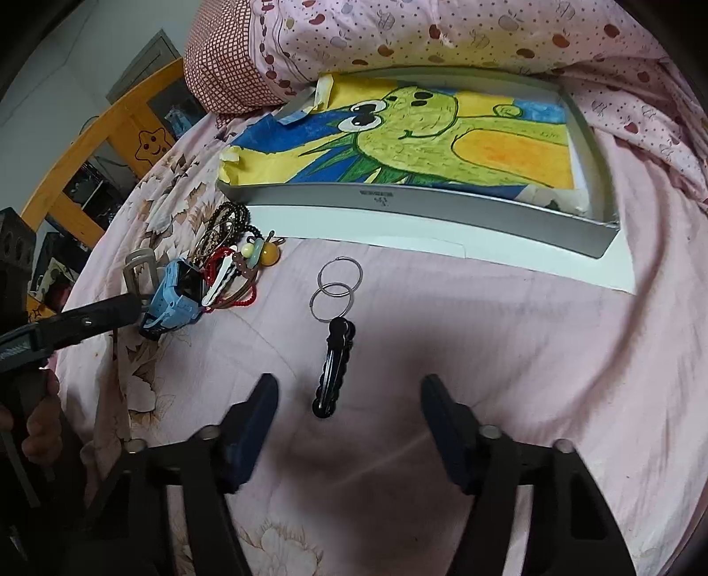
Q: How far does the spot at (x=552, y=346) lie from the point of view of this shot, in cm? Tell me briefly.
A: Depth: 11.5cm.
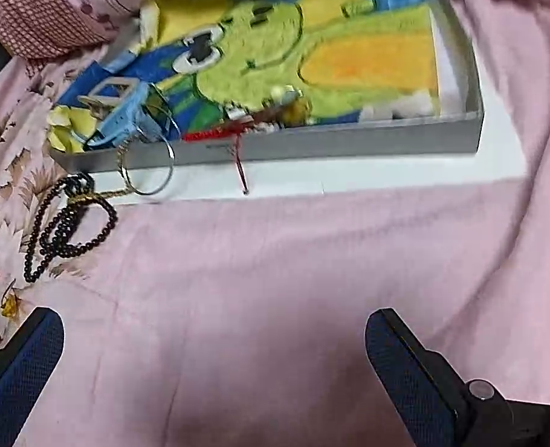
Q: How far does the spot at (x=291, y=418) lie from the point of view of this shot, in cm? Tell me briefly.
A: Depth: 15.6cm.
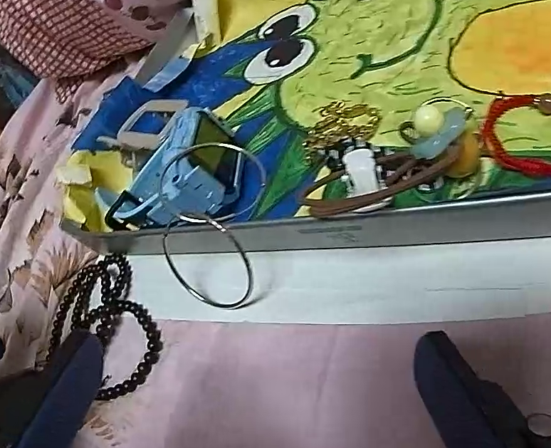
Q: How far does the spot at (x=229, y=302) lie from the point of view of this shot, in cm? Tell me briefly.
A: Depth: 18.4cm.
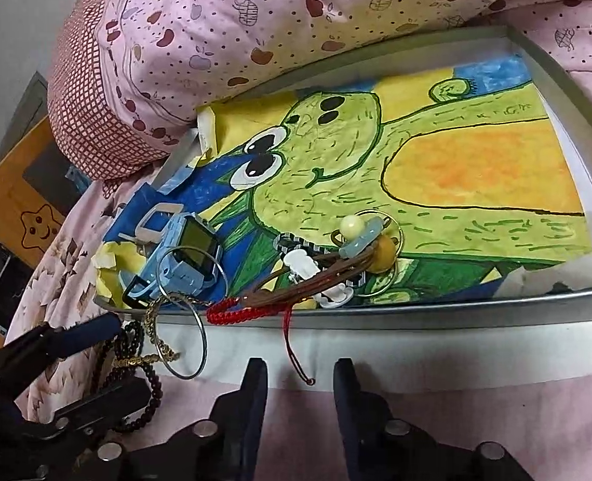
Q: How far does the spot at (x=444, y=276) lie from the point of view of this shot, in cm? Tell me briefly.
A: Depth: 12.4cm.
